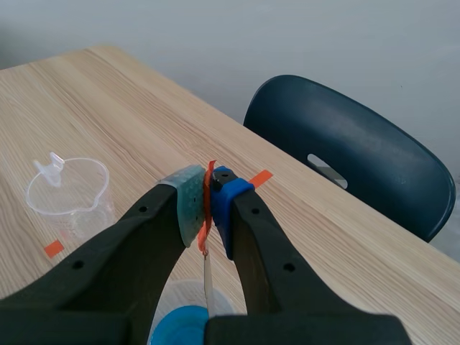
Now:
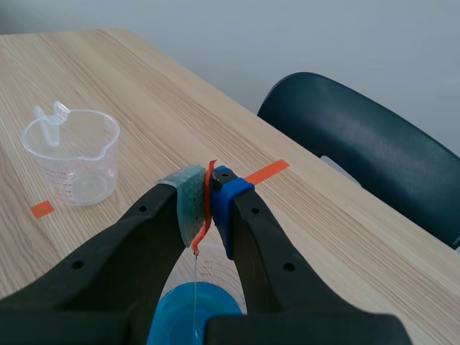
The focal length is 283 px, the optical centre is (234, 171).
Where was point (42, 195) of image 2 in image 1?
[53, 235]
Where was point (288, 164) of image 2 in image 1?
[272, 174]
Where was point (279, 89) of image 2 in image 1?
[261, 94]
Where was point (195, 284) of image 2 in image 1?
[186, 308]
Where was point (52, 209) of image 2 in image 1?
[63, 247]
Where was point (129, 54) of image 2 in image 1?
[116, 74]
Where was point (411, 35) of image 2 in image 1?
[397, 11]
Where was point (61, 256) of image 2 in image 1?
hidden
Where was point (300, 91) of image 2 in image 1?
[282, 95]
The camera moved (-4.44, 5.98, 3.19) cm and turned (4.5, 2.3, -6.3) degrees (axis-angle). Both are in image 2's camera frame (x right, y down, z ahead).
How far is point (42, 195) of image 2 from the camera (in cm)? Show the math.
In image 1: (53, 235)
Lens distortion: small
Corrected for the turn = (53, 235) rotated by (-4.5, -2.3, 6.3) degrees = (25, 239)
Disparity in y = 239 - 195 = 44 px
Pixels from centre = 239 - 171 = 68 px
Depth = (focal length × move down - pixels from centre × move ahead) / disparity = (283 × 5.98 - 68 × 3.19) / 44 = (1692.34 - 216.92) / 44 = 1475.42 / 44 = 33.5 cm
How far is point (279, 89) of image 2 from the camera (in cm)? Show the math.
In image 1: (261, 94)
Lens distortion: small
Corrected for the turn = (261, 94) rotated by (-4.5, -2.3, 6.3) degrees = (256, 120)
Disparity in y = 120 - 89 = 31 px
Pixels from centre = 120 - 171 = -51 px
Depth = (focal length × move down - pixels from centre × move ahead) / disparity = (283 × 5.98 - (-51) × 3.19) / 31 = (1692.34 - (-162.69)) / 31 = 1855.03 / 31 = 59.8 cm
